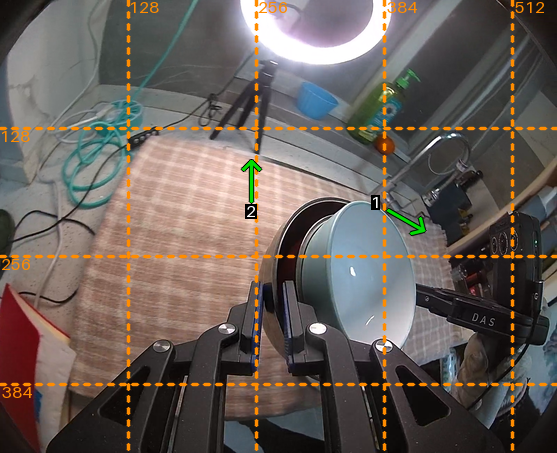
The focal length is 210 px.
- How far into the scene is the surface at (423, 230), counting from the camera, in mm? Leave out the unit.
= 607
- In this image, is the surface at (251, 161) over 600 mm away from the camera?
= No
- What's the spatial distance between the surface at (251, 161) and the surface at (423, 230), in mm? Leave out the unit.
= 607
